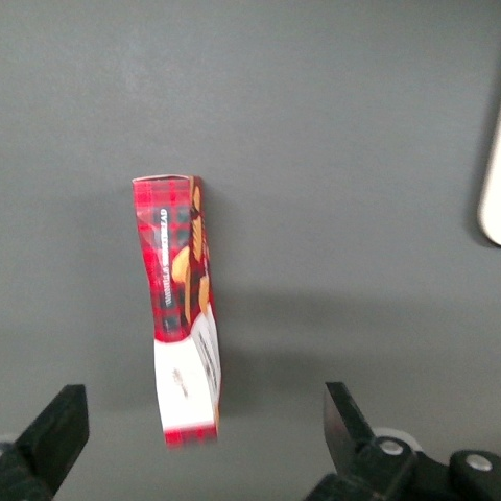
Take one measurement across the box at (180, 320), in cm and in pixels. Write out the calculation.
Physical span ≈ 21.2 cm
Edges: (165, 176), (193, 440)
Span in pixels = sqrt((193 - 165)^2 + (440 - 176)^2) = 265 px
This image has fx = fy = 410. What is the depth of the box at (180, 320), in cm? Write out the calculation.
Distance = focal length * physical span / span in pixels = 410 * 21.2 / 265 = 32.8 cm
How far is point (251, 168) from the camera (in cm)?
38.1
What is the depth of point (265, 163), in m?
0.380
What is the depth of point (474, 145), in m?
0.387
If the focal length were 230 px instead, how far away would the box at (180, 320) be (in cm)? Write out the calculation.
Distance = focal length * physical span / span in pixels = 230 * 21.2 / 265 = 18.4 cm
